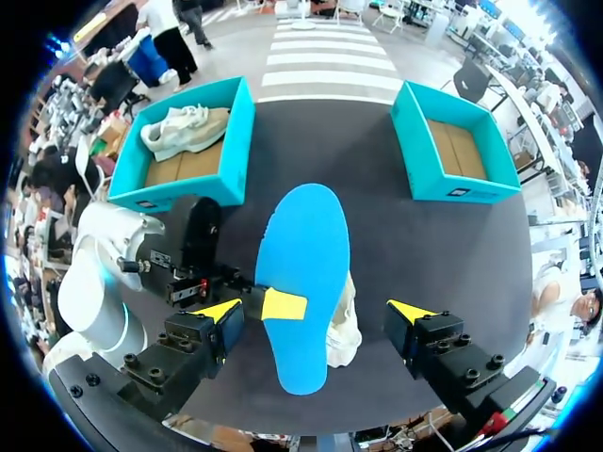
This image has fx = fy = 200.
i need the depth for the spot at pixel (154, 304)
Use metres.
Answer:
0.380
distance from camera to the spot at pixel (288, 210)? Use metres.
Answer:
0.190
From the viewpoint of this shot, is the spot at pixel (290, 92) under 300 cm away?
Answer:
Yes
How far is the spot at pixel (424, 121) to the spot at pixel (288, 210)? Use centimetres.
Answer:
38.0
